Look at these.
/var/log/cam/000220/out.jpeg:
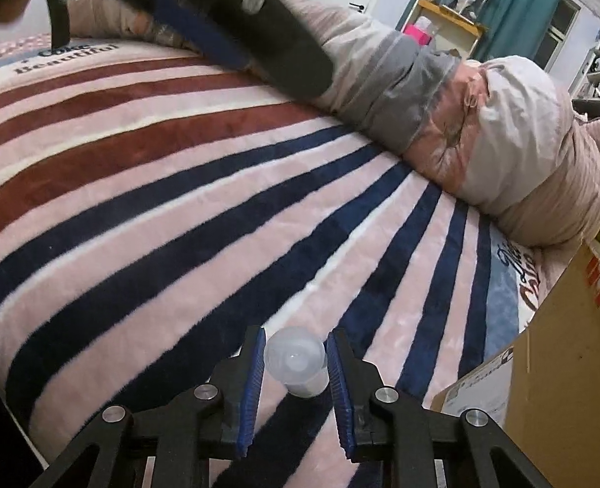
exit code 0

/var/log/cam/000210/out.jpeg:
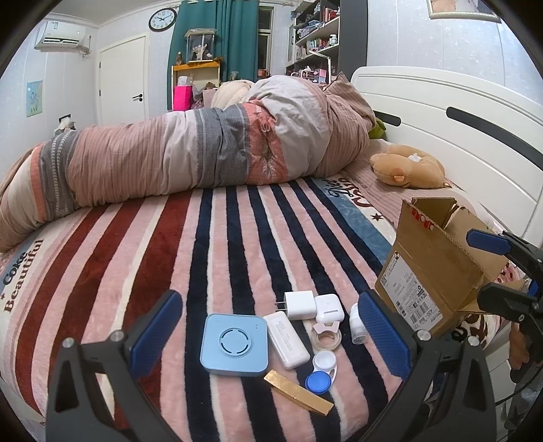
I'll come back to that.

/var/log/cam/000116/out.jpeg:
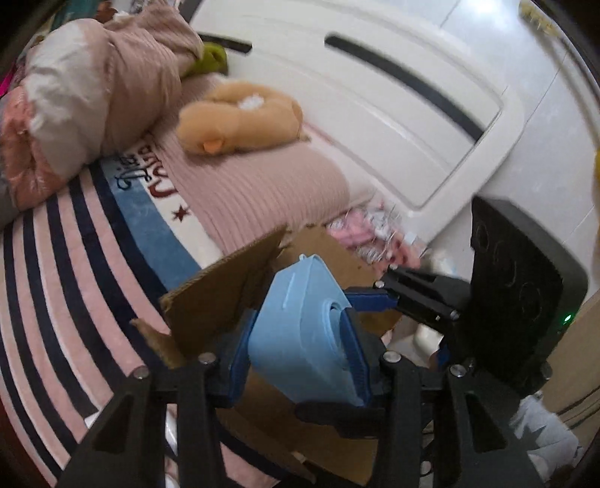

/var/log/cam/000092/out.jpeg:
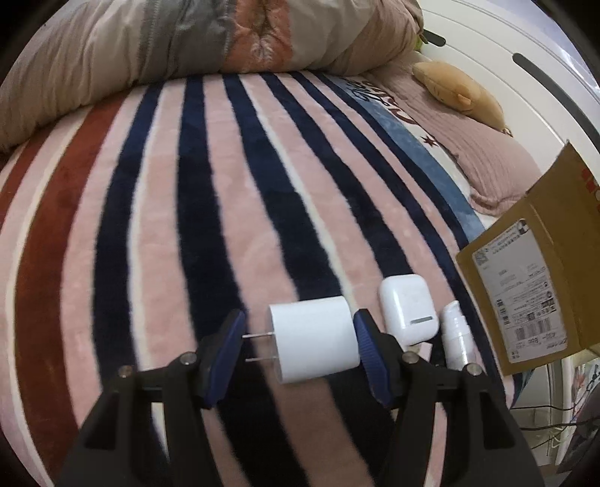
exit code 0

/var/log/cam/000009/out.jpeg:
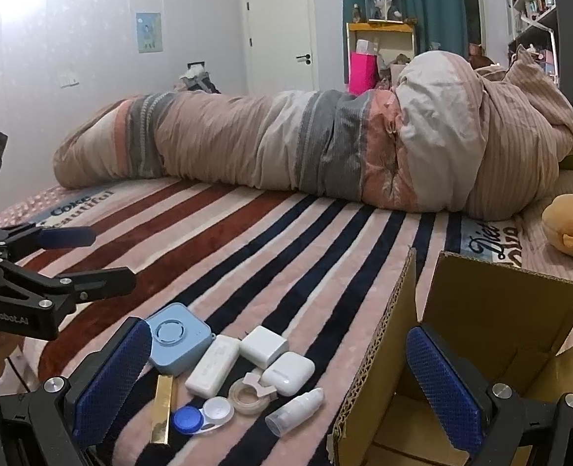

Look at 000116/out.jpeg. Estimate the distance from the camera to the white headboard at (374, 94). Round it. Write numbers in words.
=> Fifty centimetres
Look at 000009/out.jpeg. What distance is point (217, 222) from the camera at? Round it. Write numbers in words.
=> Sixty-four centimetres
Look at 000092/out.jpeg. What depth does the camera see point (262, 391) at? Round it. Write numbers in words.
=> Eleven centimetres
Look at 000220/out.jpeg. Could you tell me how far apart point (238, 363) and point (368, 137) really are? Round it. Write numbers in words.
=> Sixty centimetres
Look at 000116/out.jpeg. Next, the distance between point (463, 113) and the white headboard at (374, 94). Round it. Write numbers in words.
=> Twenty-five centimetres
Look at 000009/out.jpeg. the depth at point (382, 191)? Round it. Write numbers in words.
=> Sixty-five centimetres
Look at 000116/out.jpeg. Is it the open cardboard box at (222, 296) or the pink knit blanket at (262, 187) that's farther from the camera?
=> The pink knit blanket
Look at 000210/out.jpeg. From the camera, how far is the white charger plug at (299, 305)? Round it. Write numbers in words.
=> Twenty-nine centimetres
